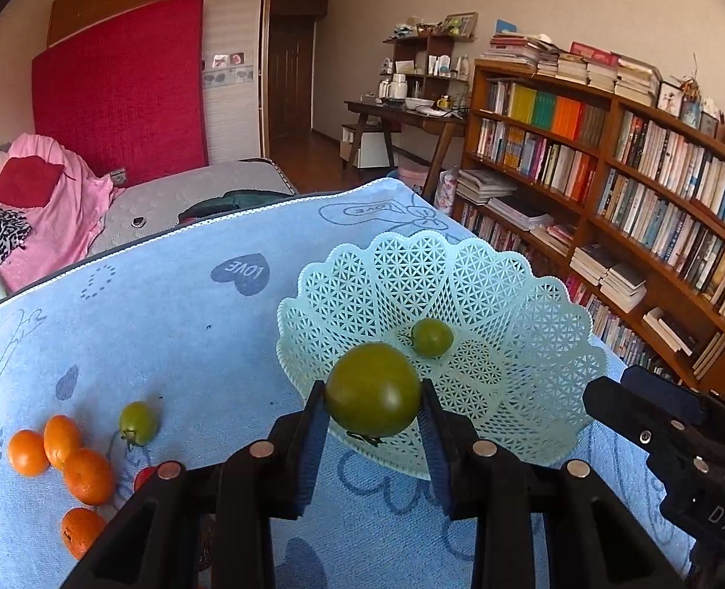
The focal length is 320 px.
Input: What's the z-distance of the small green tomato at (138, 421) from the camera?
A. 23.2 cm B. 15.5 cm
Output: B
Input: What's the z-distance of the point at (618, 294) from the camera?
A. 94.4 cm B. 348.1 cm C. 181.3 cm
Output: A
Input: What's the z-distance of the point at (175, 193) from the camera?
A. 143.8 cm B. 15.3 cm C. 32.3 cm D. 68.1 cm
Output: A
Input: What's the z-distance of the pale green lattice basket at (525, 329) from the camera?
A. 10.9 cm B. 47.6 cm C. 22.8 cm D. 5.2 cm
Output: C
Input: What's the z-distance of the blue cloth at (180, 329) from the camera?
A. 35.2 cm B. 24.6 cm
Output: B
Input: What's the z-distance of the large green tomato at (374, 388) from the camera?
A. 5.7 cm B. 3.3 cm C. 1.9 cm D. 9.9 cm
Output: D
